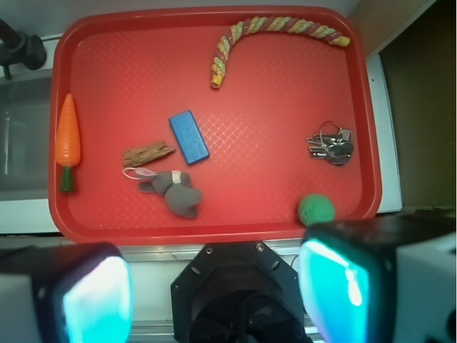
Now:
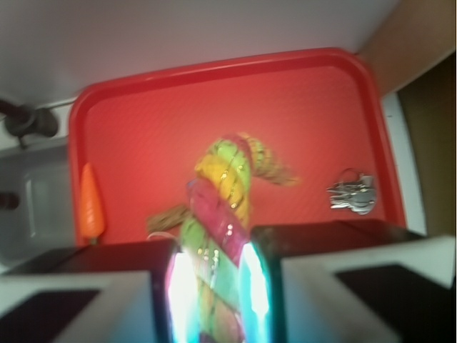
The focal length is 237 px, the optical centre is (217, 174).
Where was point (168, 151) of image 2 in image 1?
[153, 89]
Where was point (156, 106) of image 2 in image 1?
[146, 44]
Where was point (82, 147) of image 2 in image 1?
[66, 78]
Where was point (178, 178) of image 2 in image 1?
[161, 115]
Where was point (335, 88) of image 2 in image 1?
[322, 46]
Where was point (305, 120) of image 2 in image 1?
[292, 72]
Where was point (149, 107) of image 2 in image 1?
[139, 45]
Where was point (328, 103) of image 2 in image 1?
[314, 59]
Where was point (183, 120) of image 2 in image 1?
[172, 60]
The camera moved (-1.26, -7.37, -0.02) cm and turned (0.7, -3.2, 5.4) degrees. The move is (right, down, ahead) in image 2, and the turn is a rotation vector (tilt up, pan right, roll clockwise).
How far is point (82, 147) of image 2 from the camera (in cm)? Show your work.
Same point in image 1: (66, 78)
Lens distortion: too large to triangulate
Depth ≈ 33.0 cm
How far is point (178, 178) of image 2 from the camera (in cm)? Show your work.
Same point in image 1: (161, 115)
Lens distortion: small
Without the rotation = (161, 115) rotated by (-0.7, 3.2, -5.4) degrees = (170, 124)
Shift in y = 124 − 178 = -54 px
Pixels from centre = 124 − 174 = -50 px
Depth = (focal length × move down − pixels from centre × move ahead) ÷ shift = (237 × (-7.37) − (-50) × (-0.02)) ÷ (-54) = (-1746.69 − 1) ÷ (-54) = -1747.69 ÷ (-54) = 32.4 cm
